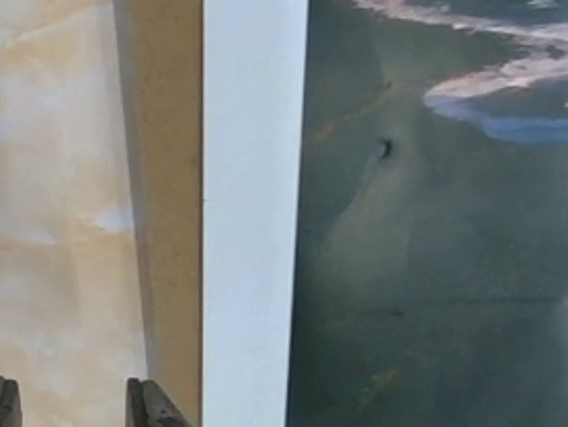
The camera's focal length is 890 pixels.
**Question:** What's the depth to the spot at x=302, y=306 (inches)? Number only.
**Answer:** 6.8

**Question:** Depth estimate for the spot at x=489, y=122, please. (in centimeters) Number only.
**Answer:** 16.2

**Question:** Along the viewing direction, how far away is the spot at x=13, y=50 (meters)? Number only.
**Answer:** 0.151

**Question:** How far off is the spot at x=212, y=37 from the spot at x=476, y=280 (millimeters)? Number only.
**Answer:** 66

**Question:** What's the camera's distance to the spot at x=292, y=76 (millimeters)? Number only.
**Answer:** 156

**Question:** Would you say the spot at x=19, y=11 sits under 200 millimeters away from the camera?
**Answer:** Yes.

